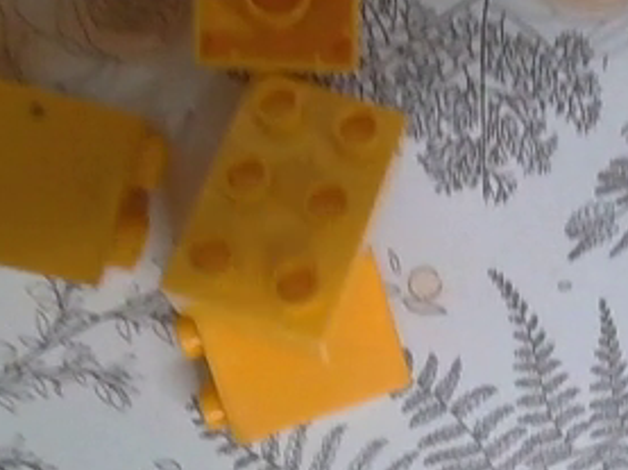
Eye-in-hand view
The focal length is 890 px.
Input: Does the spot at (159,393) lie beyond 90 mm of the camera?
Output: Yes
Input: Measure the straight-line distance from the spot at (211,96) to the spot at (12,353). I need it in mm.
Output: ~68 mm
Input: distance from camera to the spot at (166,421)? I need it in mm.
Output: ~196 mm
